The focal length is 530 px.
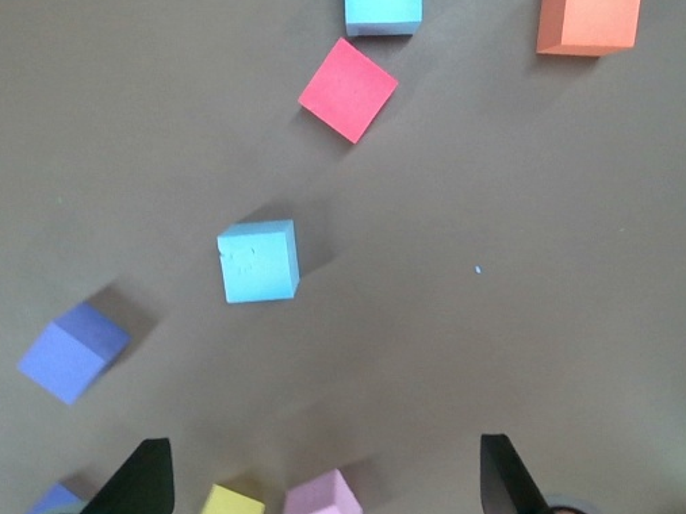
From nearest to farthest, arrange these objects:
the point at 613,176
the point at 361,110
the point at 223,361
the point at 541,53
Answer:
the point at 361,110
the point at 541,53
the point at 613,176
the point at 223,361

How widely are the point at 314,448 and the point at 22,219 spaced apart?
1.236 feet

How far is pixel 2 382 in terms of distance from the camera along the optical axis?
560 mm

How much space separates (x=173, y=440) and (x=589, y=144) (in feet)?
1.718

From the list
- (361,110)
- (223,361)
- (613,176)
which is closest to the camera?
(361,110)

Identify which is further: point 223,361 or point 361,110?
point 223,361

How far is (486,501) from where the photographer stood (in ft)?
0.463

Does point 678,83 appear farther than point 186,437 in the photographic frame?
No

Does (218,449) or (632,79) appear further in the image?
(218,449)

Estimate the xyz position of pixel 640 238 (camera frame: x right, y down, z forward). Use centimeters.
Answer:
(29.5, -1.8, 50.5)

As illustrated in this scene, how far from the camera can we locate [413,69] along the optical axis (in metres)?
0.473

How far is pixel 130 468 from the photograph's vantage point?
13.2 centimetres

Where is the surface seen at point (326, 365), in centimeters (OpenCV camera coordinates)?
(-1.7, 11.3, 54.7)

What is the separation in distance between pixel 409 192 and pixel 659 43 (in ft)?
0.863

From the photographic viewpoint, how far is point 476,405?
0.553 metres

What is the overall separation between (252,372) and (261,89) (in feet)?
0.929

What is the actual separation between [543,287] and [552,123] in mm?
160

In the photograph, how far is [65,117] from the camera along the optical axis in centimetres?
49.1

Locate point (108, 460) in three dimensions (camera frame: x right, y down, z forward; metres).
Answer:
(-0.256, 0.223, 0.580)

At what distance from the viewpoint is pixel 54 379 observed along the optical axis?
49.2 centimetres

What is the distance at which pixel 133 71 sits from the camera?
480mm

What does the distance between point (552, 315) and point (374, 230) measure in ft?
0.667

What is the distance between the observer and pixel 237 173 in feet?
1.643
